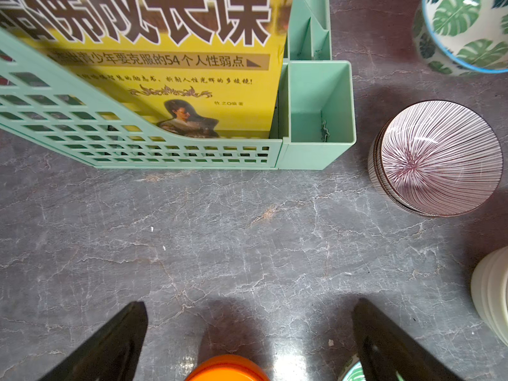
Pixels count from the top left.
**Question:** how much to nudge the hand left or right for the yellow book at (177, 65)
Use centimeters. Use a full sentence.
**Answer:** The off-center distance of the yellow book at (177, 65) from the gripper centerline is 4.6 centimeters to the left.

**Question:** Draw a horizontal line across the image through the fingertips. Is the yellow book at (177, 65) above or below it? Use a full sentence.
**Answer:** The yellow book at (177, 65) appears above the fingertips in the image.

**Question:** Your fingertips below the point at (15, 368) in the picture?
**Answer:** No.

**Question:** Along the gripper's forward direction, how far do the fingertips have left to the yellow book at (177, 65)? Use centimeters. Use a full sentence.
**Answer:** The remaining forward travel before the fingers are even with the yellow book at (177, 65) is 9.3 centimeters.

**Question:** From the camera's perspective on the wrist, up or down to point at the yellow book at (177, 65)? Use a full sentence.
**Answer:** In the gripper's camera frame, the direction toward the yellow book at (177, 65) is up.

